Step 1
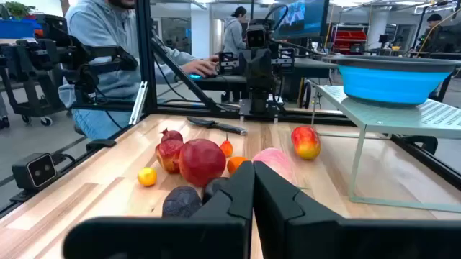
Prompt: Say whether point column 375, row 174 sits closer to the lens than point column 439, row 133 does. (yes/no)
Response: no

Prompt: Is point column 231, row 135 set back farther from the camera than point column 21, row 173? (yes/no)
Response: yes

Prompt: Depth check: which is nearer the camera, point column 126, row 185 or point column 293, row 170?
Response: point column 126, row 185

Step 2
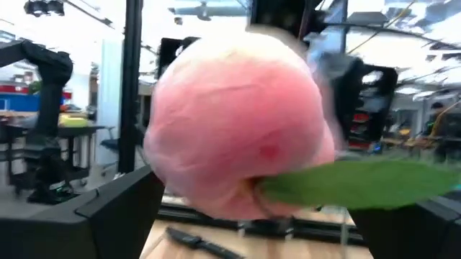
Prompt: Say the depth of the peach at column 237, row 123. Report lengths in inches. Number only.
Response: 2.8

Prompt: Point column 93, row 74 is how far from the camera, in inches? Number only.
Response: 145.9

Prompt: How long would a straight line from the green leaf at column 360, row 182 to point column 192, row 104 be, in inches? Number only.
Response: 2.3

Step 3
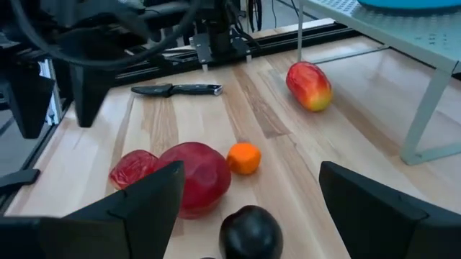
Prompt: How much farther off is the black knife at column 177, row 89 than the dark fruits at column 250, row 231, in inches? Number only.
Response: 11.0

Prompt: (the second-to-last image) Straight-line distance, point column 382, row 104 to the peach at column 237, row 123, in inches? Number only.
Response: 5.8

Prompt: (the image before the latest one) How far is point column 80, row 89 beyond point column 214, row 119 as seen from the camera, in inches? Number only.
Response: 139.8

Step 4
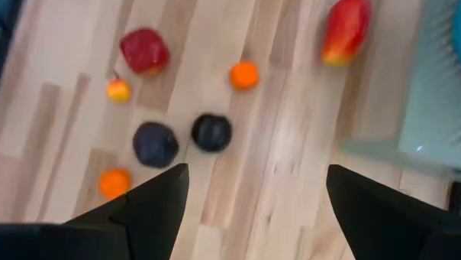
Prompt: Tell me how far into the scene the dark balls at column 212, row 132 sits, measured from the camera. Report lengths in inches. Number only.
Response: 13.0

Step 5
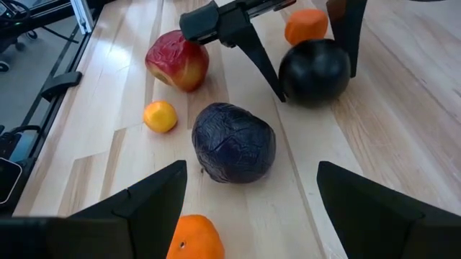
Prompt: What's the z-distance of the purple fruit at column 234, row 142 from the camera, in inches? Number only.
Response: 5.8

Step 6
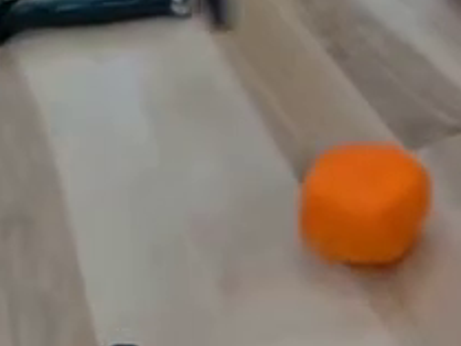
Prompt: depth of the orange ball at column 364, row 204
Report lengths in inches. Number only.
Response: 8.5

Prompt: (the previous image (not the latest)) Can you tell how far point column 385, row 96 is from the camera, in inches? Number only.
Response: 7.8

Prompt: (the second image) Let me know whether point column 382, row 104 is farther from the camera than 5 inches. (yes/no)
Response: yes

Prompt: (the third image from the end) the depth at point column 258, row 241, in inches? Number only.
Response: 14.7

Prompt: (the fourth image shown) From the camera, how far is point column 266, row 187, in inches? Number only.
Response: 14.9

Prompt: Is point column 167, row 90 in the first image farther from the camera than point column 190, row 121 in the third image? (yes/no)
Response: yes

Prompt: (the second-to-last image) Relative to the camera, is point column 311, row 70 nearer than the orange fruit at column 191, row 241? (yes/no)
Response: no

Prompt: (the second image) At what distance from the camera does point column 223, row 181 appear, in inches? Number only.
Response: 3.1

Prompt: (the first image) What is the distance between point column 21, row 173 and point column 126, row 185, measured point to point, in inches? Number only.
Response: 5.9

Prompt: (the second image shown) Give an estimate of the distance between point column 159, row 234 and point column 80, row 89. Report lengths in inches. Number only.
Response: 153.5

